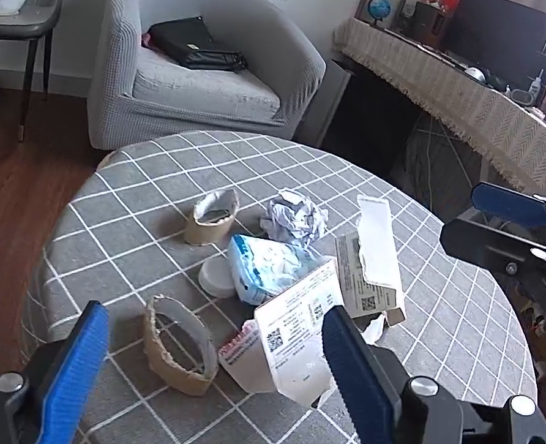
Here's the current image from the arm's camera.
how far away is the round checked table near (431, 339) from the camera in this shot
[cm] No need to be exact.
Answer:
30 centimetres
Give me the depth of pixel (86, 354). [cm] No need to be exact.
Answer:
9 centimetres
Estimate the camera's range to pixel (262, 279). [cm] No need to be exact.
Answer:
25 centimetres
